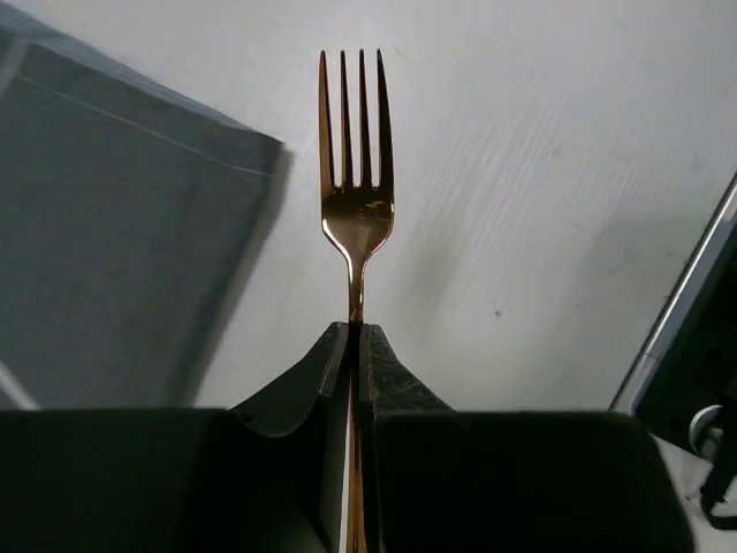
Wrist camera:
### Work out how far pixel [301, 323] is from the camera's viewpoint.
approximately 24.0 cm

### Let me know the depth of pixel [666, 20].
approximately 21.9 cm

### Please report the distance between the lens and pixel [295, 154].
approximately 23.6 cm

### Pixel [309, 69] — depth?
approximately 23.4 cm

